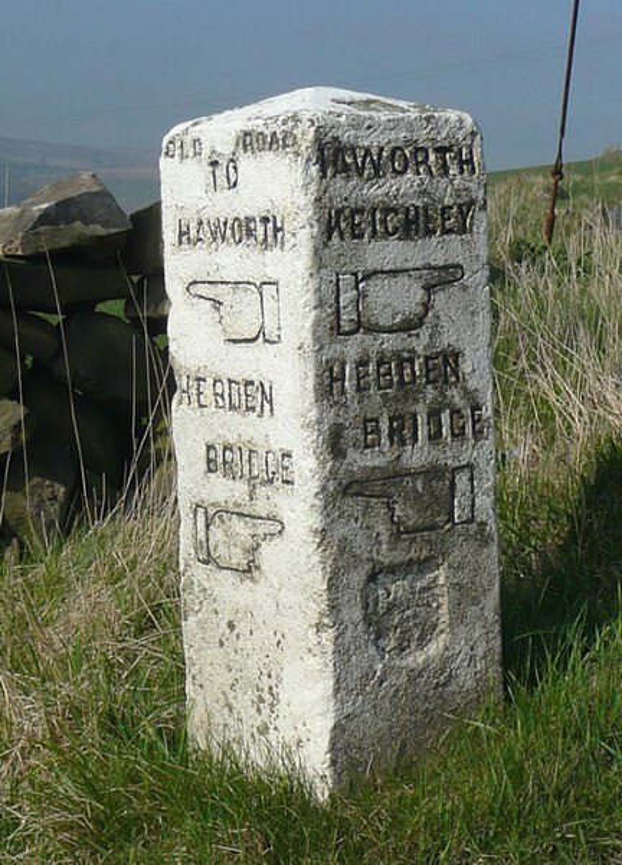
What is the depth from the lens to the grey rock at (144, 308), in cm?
593.0
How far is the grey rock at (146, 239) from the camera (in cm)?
579.3
